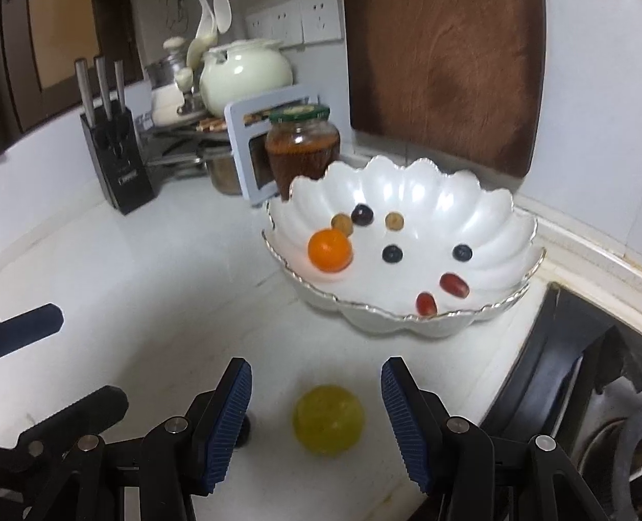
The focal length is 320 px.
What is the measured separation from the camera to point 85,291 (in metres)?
0.358

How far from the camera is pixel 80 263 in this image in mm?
423

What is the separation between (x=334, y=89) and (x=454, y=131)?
230mm

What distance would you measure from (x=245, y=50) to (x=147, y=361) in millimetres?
442

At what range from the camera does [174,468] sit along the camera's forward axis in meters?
0.056

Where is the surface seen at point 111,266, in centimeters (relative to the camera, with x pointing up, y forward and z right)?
(-0.5, 40.0, -31.6)

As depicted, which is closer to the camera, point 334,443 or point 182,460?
point 182,460

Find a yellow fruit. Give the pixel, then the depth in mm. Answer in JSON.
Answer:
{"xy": [328, 419], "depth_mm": 172}

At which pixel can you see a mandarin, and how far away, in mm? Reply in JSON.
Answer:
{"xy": [330, 249], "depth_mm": 308}

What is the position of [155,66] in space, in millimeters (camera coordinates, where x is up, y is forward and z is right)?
(393, 474, -325)

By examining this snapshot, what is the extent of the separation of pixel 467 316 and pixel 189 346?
9.54 inches

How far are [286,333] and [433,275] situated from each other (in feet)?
0.522

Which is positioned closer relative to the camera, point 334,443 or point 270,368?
point 334,443

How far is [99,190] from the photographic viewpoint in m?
0.618

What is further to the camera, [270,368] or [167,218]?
[167,218]

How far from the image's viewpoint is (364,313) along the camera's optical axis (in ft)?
0.676

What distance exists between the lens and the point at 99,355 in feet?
0.876

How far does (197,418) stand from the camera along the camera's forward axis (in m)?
0.079

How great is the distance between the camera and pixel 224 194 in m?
0.537
